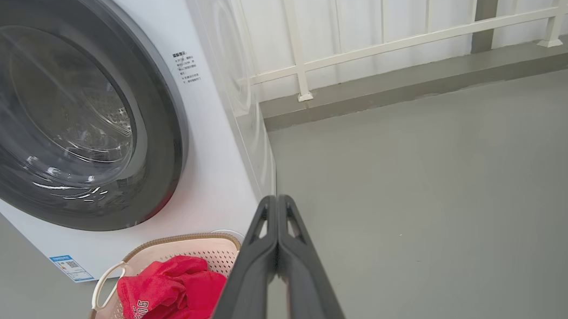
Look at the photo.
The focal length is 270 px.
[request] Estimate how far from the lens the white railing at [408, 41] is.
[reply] 133.5 cm, roughly.
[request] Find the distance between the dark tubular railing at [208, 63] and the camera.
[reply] I don't see the dark tubular railing anywhere in the frame.
